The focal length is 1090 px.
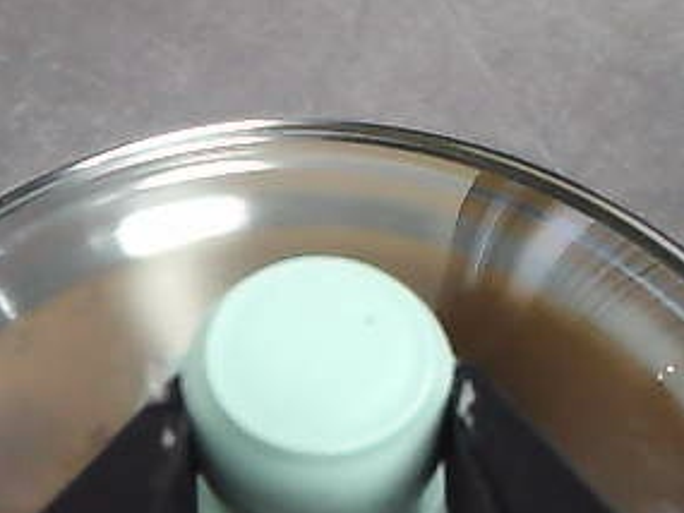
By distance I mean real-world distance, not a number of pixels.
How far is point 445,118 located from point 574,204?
0.230 m

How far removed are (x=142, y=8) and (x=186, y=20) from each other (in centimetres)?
2.0

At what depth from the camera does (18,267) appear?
7.26 inches

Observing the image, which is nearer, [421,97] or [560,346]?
[560,346]

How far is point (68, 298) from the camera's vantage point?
188 millimetres

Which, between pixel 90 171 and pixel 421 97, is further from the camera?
pixel 421 97

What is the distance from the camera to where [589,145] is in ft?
1.354

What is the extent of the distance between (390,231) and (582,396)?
44 millimetres

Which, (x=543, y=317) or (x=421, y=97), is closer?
(x=543, y=317)

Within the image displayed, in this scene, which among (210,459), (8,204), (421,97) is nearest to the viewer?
(210,459)

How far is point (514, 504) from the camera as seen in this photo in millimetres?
92

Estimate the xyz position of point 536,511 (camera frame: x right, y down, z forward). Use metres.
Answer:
(0.016, 0.021, 0.091)

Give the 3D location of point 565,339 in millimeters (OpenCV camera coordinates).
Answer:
(38, 14, 190)

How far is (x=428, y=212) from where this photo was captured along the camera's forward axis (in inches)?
7.87

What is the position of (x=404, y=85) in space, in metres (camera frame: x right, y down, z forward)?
(0.025, -0.069, 0.432)

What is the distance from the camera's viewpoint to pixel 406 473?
0.113 m

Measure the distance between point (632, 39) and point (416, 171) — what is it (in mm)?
286

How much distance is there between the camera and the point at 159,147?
0.642ft

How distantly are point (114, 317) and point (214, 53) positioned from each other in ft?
0.875

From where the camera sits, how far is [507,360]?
192mm

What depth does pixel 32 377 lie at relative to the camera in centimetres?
18.4

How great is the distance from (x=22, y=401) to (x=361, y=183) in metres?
0.070

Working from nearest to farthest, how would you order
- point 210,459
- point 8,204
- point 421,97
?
point 210,459, point 8,204, point 421,97
